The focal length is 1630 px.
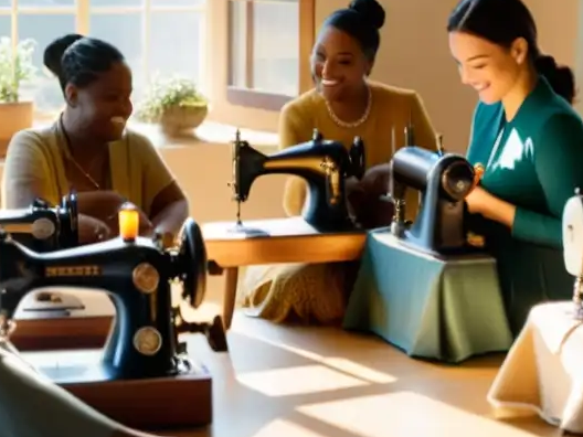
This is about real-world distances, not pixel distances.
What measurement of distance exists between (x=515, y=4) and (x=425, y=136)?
0.85 meters

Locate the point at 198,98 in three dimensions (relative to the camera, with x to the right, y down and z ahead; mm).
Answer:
(-389, -500, 6792)

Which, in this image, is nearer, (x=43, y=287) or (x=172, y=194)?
(x=43, y=287)

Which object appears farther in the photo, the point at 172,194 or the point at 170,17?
the point at 170,17

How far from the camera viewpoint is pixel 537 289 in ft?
12.6

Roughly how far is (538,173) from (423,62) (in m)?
3.25

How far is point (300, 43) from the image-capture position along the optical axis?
6643 millimetres

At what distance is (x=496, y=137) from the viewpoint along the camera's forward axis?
13.2ft

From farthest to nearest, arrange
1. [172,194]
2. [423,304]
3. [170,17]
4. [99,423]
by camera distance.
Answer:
[170,17]
[172,194]
[423,304]
[99,423]

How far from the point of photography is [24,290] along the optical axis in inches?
119

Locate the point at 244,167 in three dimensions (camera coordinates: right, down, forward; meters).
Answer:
(-0.12, -0.13, 4.18)

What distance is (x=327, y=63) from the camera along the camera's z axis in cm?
456

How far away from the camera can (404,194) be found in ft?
13.1

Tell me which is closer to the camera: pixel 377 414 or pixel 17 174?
pixel 377 414

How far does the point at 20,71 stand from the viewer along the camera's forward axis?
6428 millimetres

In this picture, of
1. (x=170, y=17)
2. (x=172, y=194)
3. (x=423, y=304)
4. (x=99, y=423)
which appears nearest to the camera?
(x=99, y=423)

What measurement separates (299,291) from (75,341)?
78 centimetres

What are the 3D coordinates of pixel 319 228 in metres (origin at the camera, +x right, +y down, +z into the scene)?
(0.07, 0.03, 4.11)

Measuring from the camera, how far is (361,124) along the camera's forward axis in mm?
4644

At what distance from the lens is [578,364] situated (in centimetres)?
313

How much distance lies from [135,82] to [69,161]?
9.18 feet

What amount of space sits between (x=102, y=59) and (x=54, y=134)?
0.28m

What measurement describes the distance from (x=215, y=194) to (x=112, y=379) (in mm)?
3599
